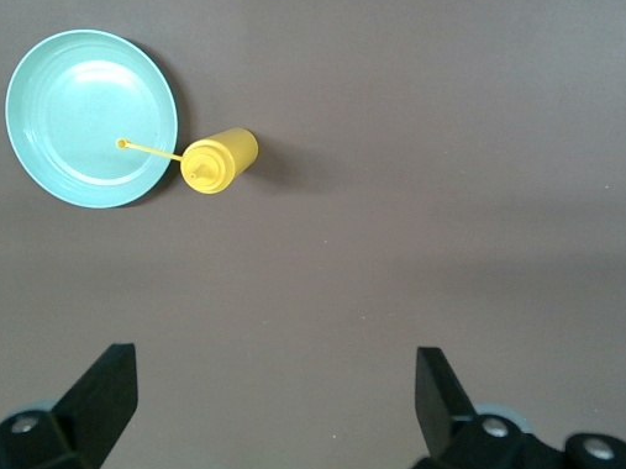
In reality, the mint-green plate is 0.197 meters wide.
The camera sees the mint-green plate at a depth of 0.544 meters.
